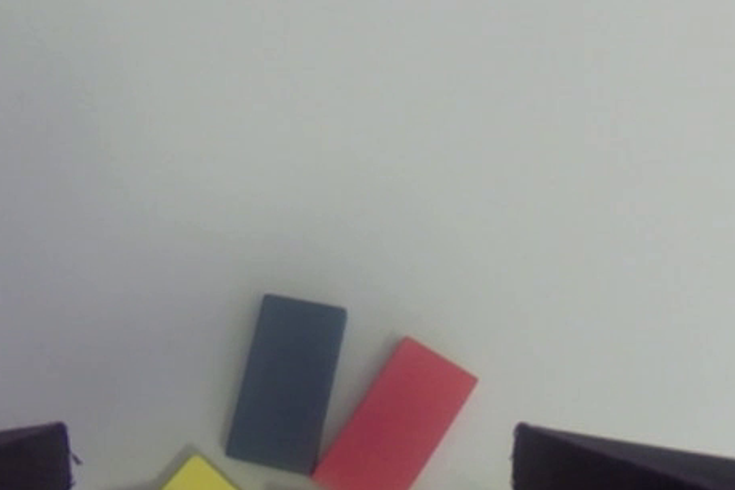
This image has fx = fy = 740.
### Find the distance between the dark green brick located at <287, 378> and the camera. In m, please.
0.178m

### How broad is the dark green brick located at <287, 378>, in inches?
0.9in

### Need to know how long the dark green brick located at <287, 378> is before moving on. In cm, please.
4.2cm

